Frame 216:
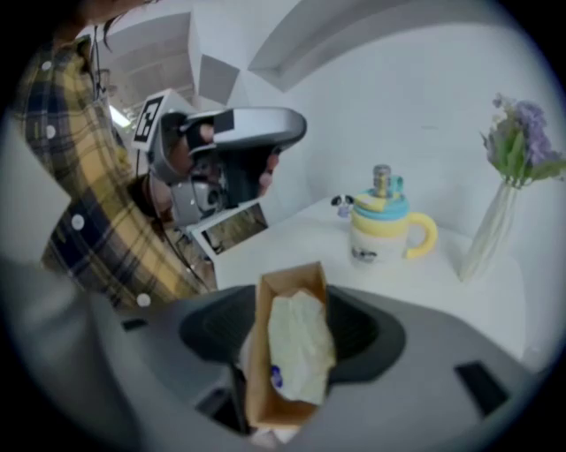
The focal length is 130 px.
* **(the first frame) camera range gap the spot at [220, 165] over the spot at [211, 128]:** 1.9 inches
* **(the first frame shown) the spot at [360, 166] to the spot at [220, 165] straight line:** 19.0 inches
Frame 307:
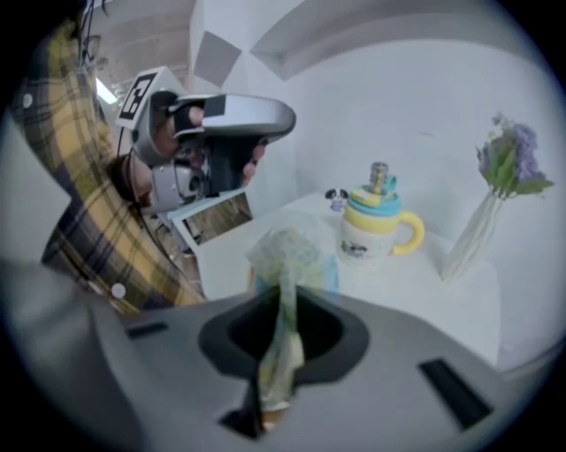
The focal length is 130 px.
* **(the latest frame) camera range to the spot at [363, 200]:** 7.6 inches
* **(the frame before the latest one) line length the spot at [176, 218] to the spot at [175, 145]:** 3.0 inches
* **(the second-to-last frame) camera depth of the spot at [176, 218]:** 4.9 inches
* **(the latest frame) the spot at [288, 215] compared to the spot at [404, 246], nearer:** the spot at [404, 246]
